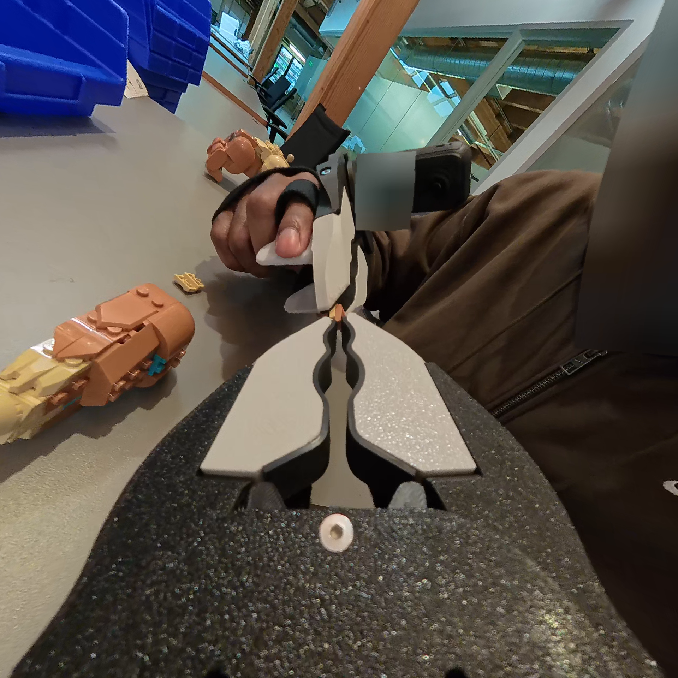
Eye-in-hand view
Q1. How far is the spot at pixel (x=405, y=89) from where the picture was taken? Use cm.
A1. 351.5 cm

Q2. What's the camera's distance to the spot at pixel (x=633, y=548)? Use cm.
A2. 18.1 cm

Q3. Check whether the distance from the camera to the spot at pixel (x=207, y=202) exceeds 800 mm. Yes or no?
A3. no

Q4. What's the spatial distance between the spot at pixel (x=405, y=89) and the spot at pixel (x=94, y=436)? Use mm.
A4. 4704 mm

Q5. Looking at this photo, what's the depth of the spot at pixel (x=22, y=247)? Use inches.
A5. 6.5 in

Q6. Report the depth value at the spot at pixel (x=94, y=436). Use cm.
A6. 12.7 cm

